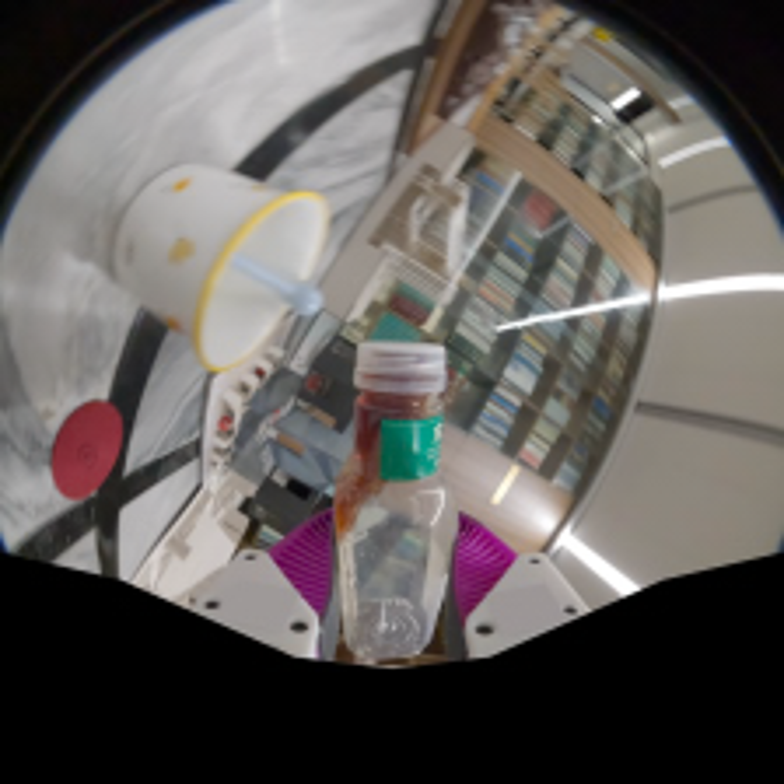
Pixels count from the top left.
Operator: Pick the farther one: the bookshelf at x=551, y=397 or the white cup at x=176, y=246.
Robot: The bookshelf
